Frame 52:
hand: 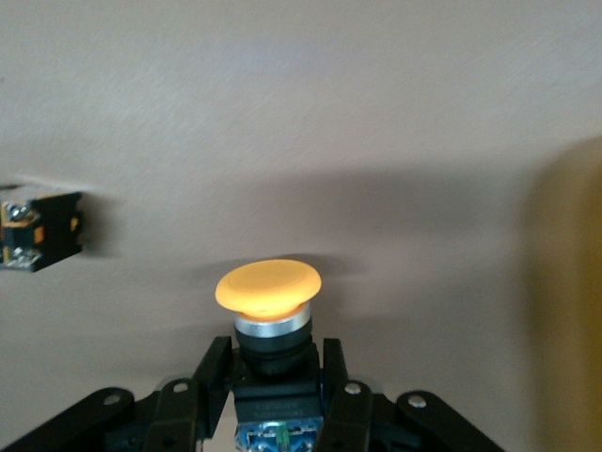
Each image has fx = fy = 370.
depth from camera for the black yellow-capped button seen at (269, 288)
130mm
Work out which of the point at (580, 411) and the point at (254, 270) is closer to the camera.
The point at (254, 270)
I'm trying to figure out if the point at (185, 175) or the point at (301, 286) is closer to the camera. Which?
The point at (301, 286)
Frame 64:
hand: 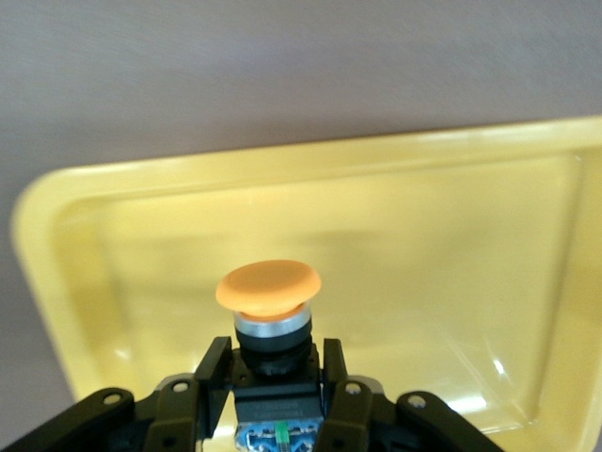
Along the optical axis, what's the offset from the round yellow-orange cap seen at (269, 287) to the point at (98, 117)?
46mm
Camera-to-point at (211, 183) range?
169mm
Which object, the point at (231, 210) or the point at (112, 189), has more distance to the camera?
The point at (231, 210)
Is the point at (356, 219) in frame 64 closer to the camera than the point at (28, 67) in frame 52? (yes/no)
No
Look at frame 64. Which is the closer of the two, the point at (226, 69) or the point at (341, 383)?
The point at (341, 383)
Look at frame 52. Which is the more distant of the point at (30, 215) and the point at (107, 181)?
The point at (107, 181)
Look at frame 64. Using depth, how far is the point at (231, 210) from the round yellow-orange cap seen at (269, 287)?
81mm
